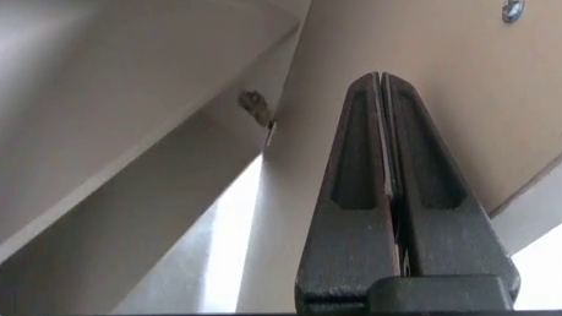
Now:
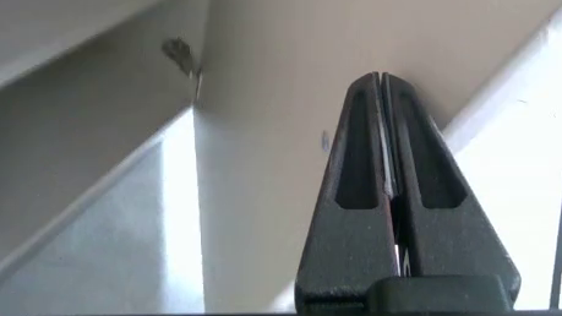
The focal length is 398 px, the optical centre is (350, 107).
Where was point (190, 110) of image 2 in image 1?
[258, 159]
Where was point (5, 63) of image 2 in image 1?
[137, 130]
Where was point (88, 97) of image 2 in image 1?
[159, 150]
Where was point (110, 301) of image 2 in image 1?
out of view
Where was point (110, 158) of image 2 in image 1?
[185, 210]
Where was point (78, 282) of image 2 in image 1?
out of view
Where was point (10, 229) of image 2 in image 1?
[100, 287]
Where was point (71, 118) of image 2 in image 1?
[146, 171]
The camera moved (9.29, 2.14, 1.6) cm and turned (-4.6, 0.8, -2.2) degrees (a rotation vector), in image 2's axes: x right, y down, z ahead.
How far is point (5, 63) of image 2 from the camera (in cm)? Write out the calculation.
Same point in image 1: (137, 130)
Lens distortion: small
Without the rotation = (137, 130) rotated by (4.6, -0.8, 2.2) degrees = (130, 90)
Disparity in x = 130 - 5 = 125 px
Pixels from centre = 130 - 350 = -220 px
Depth = (focal length * move right - pixels from centre * move ahead) / disparity = (398 * 9.29 - (-220) * 1.6) / 125 = (3697.42 - (-352)) / 125 = 4049.42 / 125 = 32.4 cm
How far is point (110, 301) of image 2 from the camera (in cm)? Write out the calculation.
Same point in image 1: out of view, so can't triangulate
Depth by eye: about 58.7 cm
